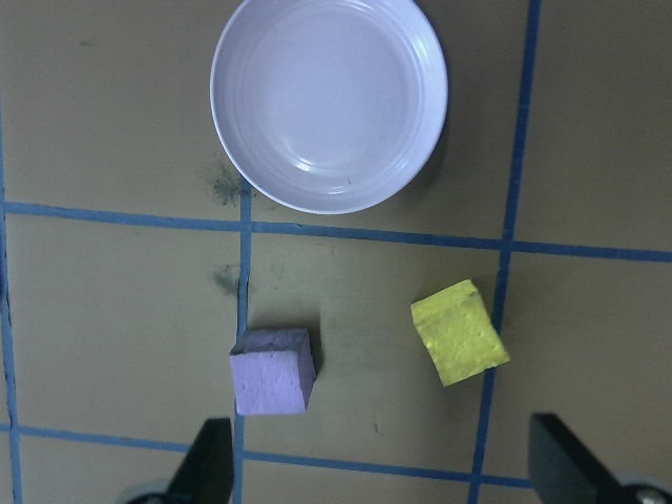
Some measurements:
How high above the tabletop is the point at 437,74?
Its height is 2.0 centimetres.

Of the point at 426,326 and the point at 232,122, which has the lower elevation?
It's the point at 232,122.

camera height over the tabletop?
It's 44.5 centimetres up.

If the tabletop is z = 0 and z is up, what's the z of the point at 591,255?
It's 0.0 centimetres up.

